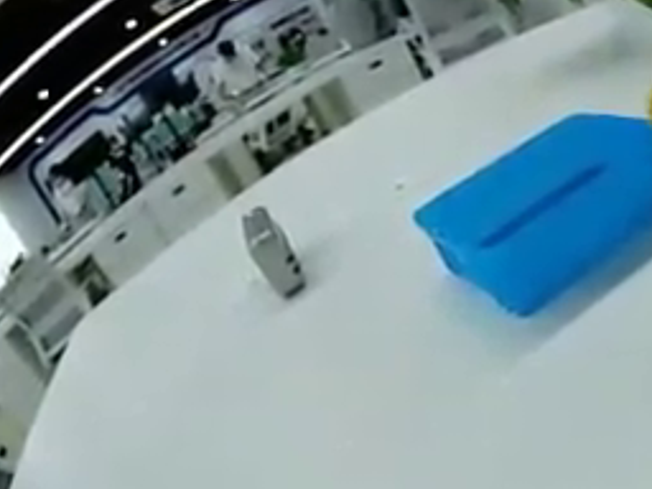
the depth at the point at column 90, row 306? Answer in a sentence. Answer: From where the picture was taken, the point at column 90, row 306 is about 2.75 metres away.
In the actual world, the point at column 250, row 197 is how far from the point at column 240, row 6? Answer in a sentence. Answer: Going straight from the point at column 250, row 197 to the point at column 240, row 6 covers 4.58 metres.
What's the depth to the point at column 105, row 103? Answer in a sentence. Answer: The distance between the lens and the point at column 105, row 103 is 5.19 metres.
